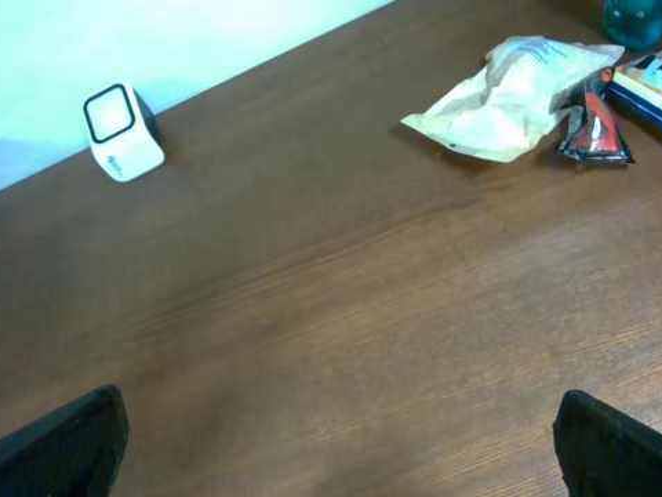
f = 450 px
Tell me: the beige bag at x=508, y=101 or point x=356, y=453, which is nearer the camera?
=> Point x=356, y=453
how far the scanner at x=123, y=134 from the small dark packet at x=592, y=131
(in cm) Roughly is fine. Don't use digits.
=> Sixty-one centimetres
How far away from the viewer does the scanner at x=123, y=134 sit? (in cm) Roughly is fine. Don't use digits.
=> Sixty-six centimetres
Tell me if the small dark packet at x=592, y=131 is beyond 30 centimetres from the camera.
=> Yes
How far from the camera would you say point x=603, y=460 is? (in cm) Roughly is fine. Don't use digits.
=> Eight centimetres
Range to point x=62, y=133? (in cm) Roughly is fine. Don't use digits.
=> Seventy-six centimetres
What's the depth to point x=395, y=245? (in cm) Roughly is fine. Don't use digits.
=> Forty-nine centimetres
